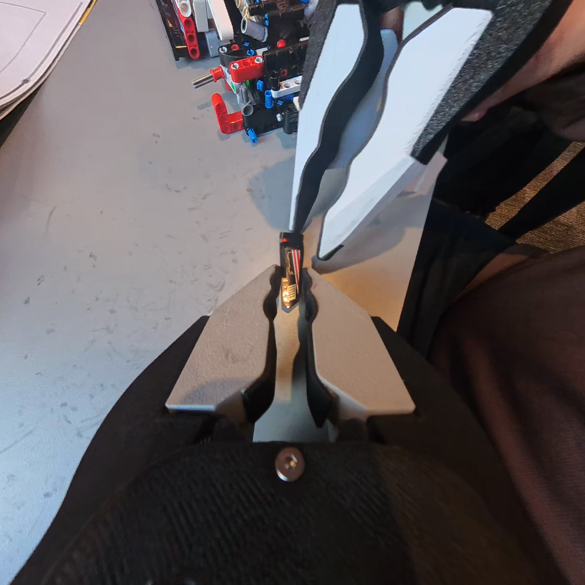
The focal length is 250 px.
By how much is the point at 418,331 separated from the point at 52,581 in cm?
25.0

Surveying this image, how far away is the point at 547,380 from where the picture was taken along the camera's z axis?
13.7 centimetres

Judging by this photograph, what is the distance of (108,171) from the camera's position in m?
0.168

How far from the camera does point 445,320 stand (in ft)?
0.757

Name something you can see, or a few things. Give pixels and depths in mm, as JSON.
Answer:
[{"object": "grey table", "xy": [126, 221], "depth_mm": 160}]

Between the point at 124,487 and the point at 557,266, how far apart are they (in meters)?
0.263

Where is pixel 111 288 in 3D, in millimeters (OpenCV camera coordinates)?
(-110, -2, 149)

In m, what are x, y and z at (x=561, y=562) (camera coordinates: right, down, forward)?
(0.123, 0.123, 0.112)

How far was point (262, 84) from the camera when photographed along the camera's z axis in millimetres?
166

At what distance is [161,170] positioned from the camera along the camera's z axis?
170mm

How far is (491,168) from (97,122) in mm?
836

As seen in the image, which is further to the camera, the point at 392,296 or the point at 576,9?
the point at 392,296

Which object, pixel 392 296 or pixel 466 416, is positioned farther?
pixel 392 296

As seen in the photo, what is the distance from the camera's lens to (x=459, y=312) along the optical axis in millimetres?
219

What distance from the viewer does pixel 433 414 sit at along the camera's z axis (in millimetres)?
63

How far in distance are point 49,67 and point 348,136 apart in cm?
23.7

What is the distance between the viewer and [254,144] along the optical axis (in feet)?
0.584

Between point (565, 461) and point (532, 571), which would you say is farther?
point (565, 461)
